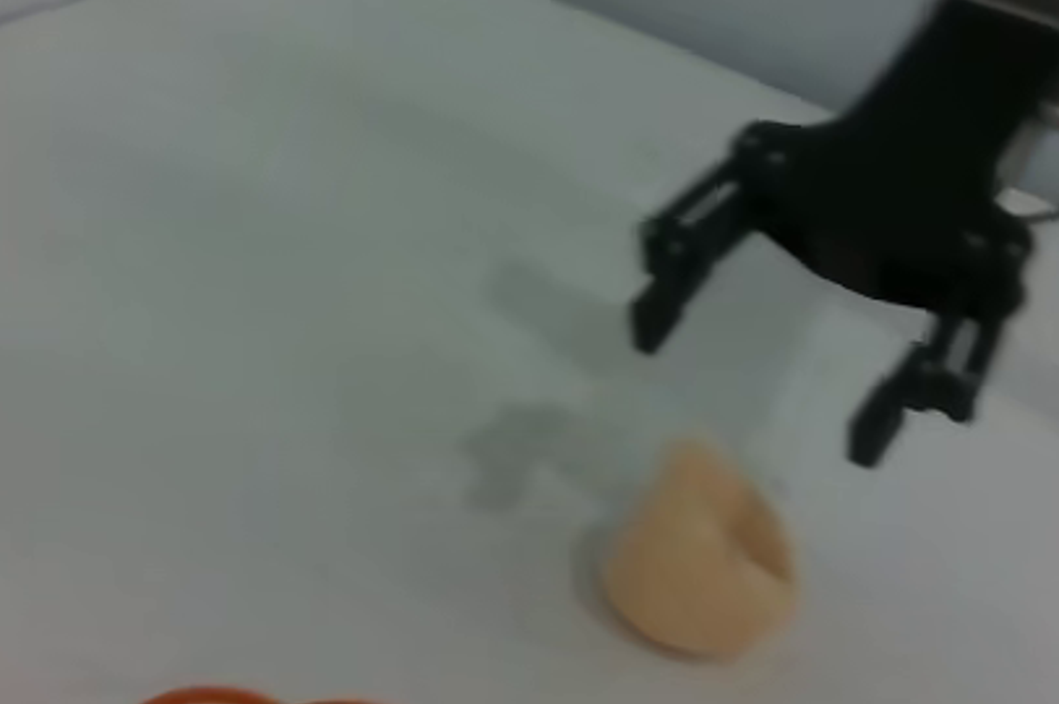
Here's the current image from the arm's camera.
Operator: What does the pastry measure across? (in millimetres)
Robot: 50 mm
Operator: Along the viewing direction, how far away is the pastry? (in millimetres)
Robot: 419 mm
